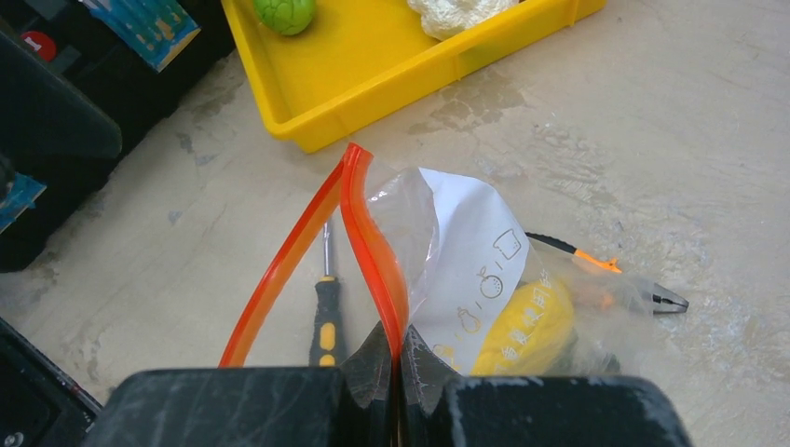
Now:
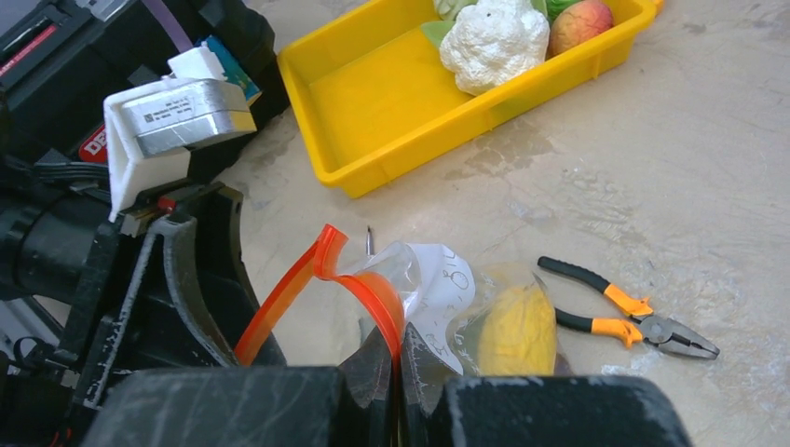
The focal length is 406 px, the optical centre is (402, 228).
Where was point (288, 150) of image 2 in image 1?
[235, 98]
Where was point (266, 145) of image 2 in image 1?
[210, 92]
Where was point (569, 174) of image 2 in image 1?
[540, 130]
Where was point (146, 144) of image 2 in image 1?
moved
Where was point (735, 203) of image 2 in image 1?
[706, 163]
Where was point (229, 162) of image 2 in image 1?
[168, 111]
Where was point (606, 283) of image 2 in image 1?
[573, 248]
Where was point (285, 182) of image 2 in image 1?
[232, 134]
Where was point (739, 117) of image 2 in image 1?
[715, 73]
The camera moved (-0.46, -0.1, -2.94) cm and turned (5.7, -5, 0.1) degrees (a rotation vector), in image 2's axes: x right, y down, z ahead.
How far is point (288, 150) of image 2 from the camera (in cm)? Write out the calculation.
Same point in image 1: (235, 98)
Lens distortion: small
Corrected for the turn = (235, 98) rotated by (-5.7, 5, -0.1) degrees = (279, 145)
Parallax in x = 279 - 288 = -9 px, too small to triangulate
Estimated depth ≈ 53.0 cm
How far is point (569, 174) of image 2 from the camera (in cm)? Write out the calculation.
Same point in image 1: (540, 130)
Lens distortion: small
Corrected for the turn = (540, 130) rotated by (-5.7, 5, -0.1) degrees = (578, 169)
Parallax in x = 578 - 569 = 9 px, too small to triangulate
Estimated depth ≈ 40.0 cm
